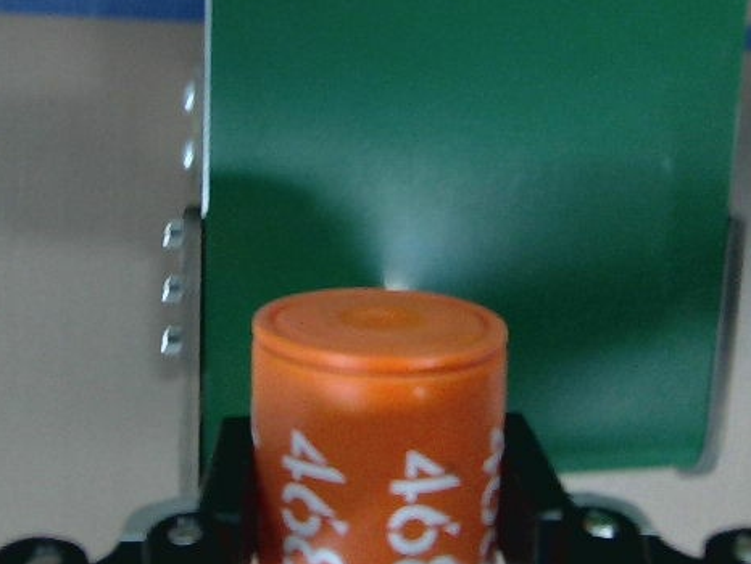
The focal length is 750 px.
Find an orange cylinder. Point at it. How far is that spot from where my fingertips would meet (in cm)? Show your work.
Where the fingertips would meet: pixel (377, 451), depth ≈ 16.0 cm
Orange cylinder: pixel (377, 385), depth ≈ 12.1 cm
Ahead = object depth − fingertip depth = 12.1 − 16.0 = -3.9 cm
Right of the fingertips ≈ -0.3 cm
Down from the fingertips ≈ -2.5 cm
Distance = √(ahead² + right² + down²) = √((-3.9)² + (-0.3)² + (-2.5)²) = 4.6 cm
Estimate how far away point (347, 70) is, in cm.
19.2
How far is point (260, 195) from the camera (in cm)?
19.1
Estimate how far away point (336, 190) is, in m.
0.195
